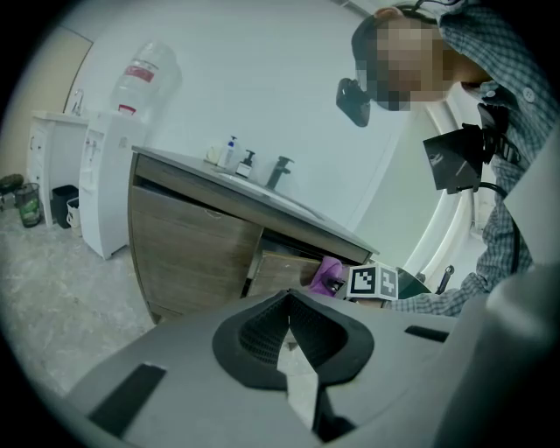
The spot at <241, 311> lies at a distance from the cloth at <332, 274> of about 13.2 inches.
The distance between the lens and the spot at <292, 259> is 13.3 inches.
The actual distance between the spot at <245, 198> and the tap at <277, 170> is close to 16.9 inches.
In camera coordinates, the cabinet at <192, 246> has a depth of 12.3 inches.
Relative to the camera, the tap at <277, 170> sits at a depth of 25.8 inches.
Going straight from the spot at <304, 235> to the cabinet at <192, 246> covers 12.0 inches.
